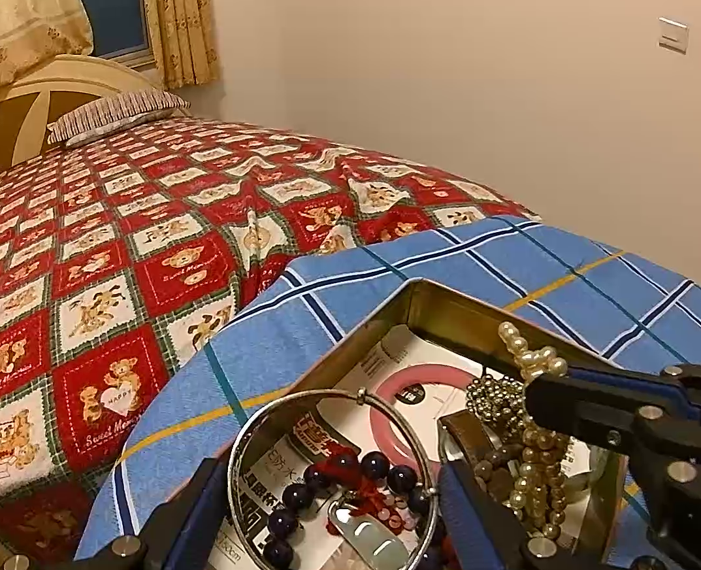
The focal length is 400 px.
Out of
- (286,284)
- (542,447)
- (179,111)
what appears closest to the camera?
(542,447)

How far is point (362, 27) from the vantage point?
1571 mm

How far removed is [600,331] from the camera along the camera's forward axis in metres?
0.269

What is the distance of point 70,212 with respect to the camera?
0.570 metres

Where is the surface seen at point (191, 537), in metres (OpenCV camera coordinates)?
(-0.036, 0.055, 0.071)

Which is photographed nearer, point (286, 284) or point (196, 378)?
point (196, 378)

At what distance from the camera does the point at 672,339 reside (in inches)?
10.27

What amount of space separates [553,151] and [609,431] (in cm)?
134.7

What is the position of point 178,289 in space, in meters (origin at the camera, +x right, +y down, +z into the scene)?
(-0.148, 0.000, 0.327)

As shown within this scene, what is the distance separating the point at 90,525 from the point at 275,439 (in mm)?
109

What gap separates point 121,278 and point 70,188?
2.039 feet

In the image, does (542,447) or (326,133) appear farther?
(326,133)

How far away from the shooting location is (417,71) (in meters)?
1.475

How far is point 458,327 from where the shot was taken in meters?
0.242

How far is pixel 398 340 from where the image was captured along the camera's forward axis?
25.0 cm

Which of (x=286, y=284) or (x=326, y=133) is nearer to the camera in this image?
(x=286, y=284)

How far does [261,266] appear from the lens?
1.157 ft

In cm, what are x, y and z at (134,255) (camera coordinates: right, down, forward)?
(-22.1, -3.8, 37.5)

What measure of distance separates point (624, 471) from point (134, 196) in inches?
28.14

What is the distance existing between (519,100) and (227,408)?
138.9 cm

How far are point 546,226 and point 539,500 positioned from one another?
325 mm

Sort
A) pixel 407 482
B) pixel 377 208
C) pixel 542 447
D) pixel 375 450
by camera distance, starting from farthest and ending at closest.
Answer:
pixel 377 208 > pixel 375 450 > pixel 407 482 > pixel 542 447

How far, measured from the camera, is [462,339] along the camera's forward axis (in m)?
0.243
